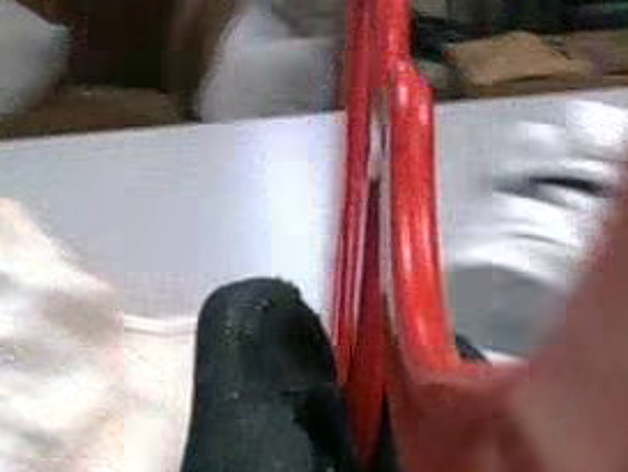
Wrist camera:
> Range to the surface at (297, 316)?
8.9 cm.
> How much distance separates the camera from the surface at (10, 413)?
31.8 cm.
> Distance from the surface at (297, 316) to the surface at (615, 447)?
3.3 cm.
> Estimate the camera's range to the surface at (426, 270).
8.3 cm.
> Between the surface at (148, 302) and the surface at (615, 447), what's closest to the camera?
The surface at (615, 447).
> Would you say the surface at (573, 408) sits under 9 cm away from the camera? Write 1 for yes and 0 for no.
1
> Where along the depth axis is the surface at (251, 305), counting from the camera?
9.0 cm.
